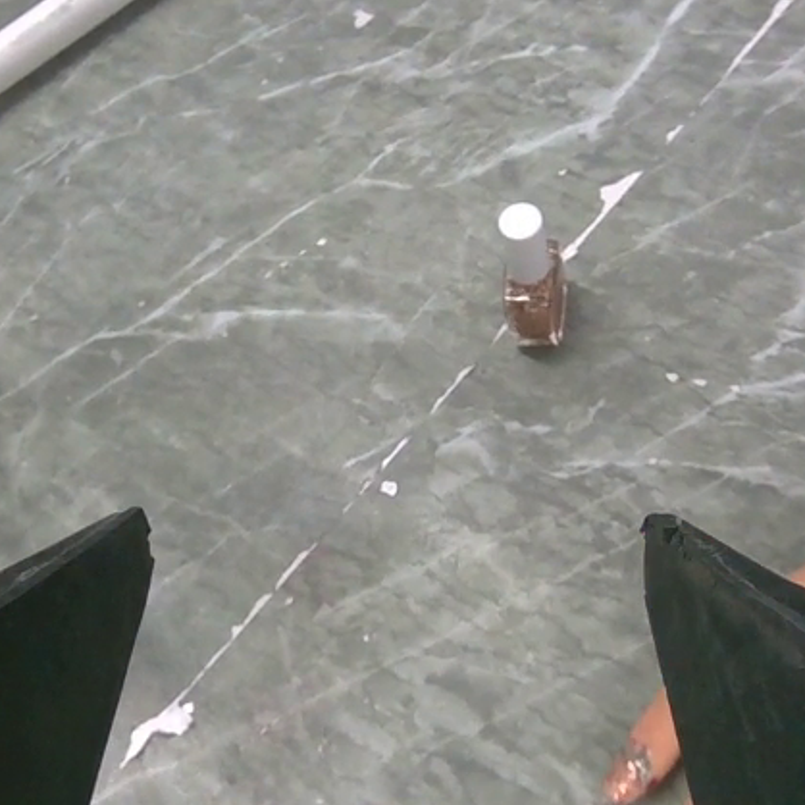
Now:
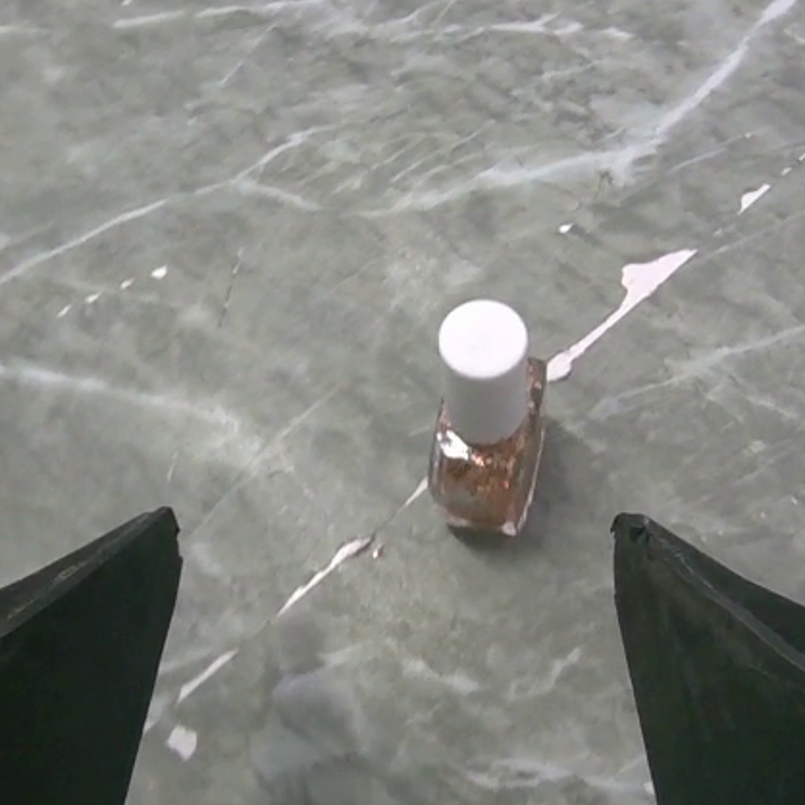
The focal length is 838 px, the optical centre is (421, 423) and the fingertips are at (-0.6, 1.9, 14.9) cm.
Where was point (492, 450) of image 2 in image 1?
[534, 288]
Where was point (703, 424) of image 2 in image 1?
[659, 268]
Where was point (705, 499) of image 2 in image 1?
[664, 308]
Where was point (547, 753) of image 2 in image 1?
[593, 455]
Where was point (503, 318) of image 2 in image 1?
[527, 210]
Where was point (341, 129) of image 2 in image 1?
[416, 138]
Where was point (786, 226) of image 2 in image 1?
[695, 147]
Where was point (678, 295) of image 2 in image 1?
[635, 198]
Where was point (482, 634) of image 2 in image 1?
[547, 402]
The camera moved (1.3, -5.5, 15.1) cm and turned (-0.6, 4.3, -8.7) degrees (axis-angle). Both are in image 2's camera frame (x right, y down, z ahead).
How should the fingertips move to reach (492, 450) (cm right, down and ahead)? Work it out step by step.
Match in image 1: (534, 288)
Lens distortion: small
Corrected for the turn = (534, 288) rotated by (0.6, -4.3, 8.7) degrees = (490, 294)
Parallax in y = 294 - 450 = -156 px
Pixels from centre = 294 - 423 = -129 px
Depth = (focal length · move down - pixels from centre · move ahead) / parallax = (838 · (-5.5) - (-129) · 15.1) / (-156) = (-4609 - (-1947.9)) / (-156) = -2661.1 / (-156) = 17.1 cm
Right of the camera = (x - centre x) · depth / focal length = (492 - 421) · 17.1 / 838 = 1.4 cm
Down from the camera = (y - centre y) · depth / focal length = (450 - 423) · 17.1 / 838 = 0.6 cm
From the fingertips = (right, down, depth) - fingertips = (1.4, 0.6, 17.1) - (-0.6, 1.9, 14.9) = (2.0, -1.3, 2.2) cm
Between the fingers? no
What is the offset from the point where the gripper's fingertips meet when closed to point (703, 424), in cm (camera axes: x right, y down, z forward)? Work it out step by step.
Match in image 1: (659, 268)
Lens distortion: small
Corrected for the turn = (659, 268) rotated by (0.6, -4.3, 8.7) degrees = (614, 294)
Parallax in y = 294 - 424 = -130 px
Pixels from centre = 294 - 423 = -129 px
Depth = (focal length · move down - pixels from centre · move ahead) / parallax = (838 · (-5.5) - (-129) · 15.1) / (-130) = (-4609 - (-1947.9)) / (-130) = -2661.1 / (-130) = 20.5 cm
Right of the camera = (x - centre x) · depth / focal length = (703 - 421) · 20.5 / 838 = 6.9 cm
Down from the camera = (y - centre y) · depth / focal length = (424 - 423) · 20.5 / 838 = 0.0 cm
From the fingertips = (right, down, depth) - fingertips = (6.9, 0.0, 20.5) - (-0.6, 1.9, 14.9) = (7.5, -1.9, 5.6) cm
Between the fingers? no
